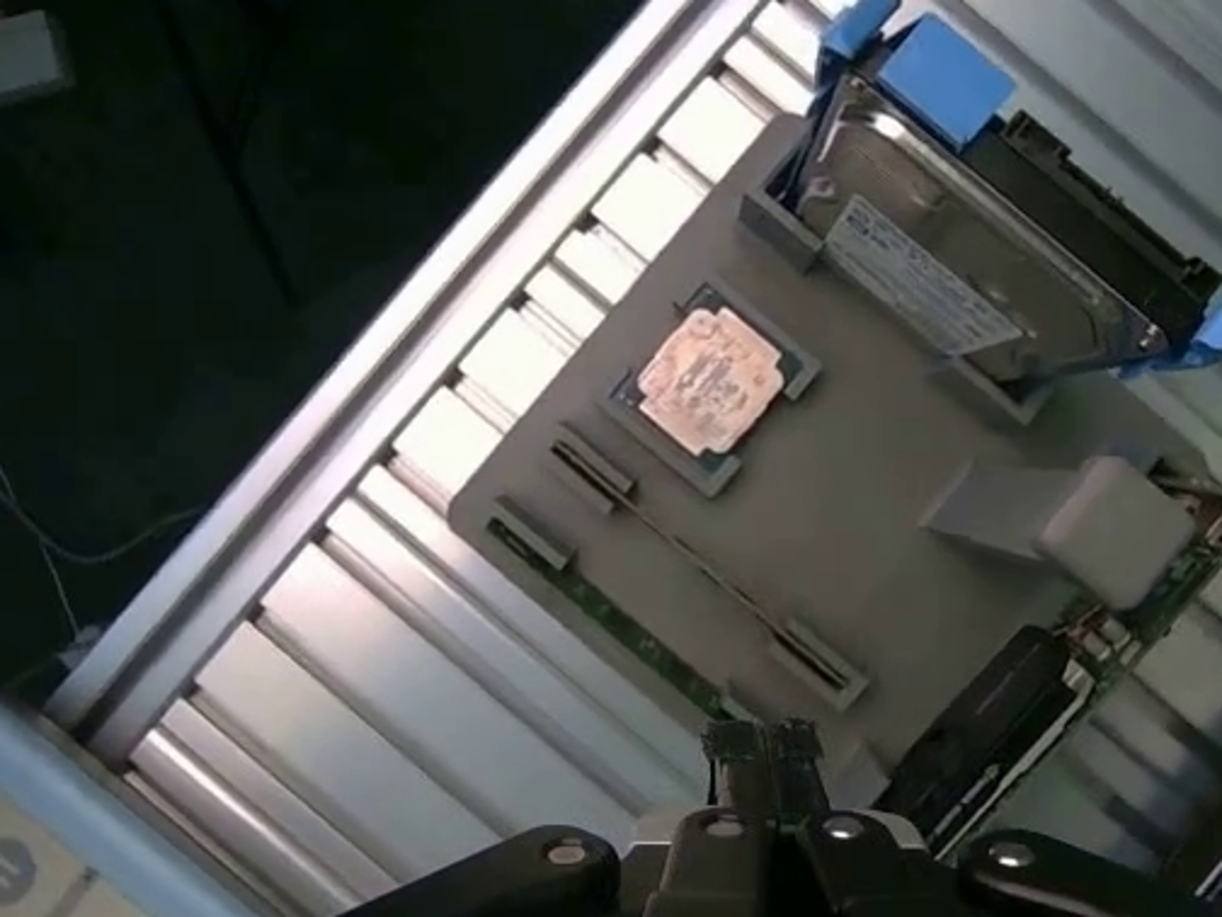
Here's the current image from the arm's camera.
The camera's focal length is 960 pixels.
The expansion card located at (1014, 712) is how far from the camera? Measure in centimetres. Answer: Approximately 29.3 cm.
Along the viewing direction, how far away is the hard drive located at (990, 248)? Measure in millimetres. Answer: Approximately 236 mm.
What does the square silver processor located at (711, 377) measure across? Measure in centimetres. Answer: Approximately 4.4 cm.
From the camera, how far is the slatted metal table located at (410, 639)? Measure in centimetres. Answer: Approximately 37.1 cm.
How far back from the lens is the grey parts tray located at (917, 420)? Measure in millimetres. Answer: Approximately 364 mm.
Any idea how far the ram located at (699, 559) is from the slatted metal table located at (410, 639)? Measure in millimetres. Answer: Approximately 123 mm.
